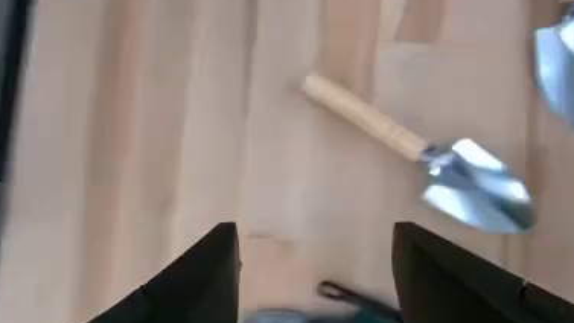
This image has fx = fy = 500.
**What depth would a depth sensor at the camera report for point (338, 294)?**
Depth: 32.2cm.

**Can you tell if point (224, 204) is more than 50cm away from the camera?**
no

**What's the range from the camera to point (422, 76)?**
Its depth is about 33.1cm.

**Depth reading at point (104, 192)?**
36.1cm from the camera.

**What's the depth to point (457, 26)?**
That's 33.1cm.

